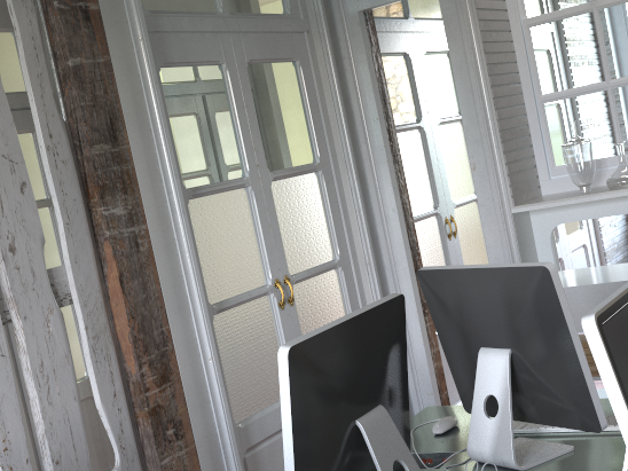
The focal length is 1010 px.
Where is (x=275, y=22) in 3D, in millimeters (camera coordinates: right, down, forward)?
(-153, -852, 4065)

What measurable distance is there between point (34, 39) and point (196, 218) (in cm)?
85

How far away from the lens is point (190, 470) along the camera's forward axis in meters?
3.25

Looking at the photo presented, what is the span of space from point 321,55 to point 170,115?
100 centimetres

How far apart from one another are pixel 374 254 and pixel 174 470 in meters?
1.51

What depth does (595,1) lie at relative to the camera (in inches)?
162

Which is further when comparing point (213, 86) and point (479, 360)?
point (213, 86)

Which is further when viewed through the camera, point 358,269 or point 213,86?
point 358,269

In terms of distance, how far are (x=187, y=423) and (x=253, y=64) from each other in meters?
1.45

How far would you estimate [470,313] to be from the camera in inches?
98.2

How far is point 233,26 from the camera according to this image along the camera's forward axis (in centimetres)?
382

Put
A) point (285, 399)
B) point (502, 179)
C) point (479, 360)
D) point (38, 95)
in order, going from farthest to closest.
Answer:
point (502, 179)
point (38, 95)
point (479, 360)
point (285, 399)

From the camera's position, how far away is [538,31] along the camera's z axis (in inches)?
169

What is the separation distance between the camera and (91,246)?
308cm

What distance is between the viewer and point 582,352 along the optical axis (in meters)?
2.28

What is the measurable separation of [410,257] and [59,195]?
1.85m

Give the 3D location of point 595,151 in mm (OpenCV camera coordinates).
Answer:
(1179, -350, 4239)

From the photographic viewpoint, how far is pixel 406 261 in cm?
439

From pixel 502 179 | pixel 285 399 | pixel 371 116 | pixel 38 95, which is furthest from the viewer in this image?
pixel 371 116

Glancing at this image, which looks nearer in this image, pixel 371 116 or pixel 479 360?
pixel 479 360

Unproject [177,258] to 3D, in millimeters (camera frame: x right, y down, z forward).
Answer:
(-449, 75, 3332)

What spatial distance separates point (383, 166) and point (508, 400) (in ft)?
6.89

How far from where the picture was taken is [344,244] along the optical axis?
4295 mm
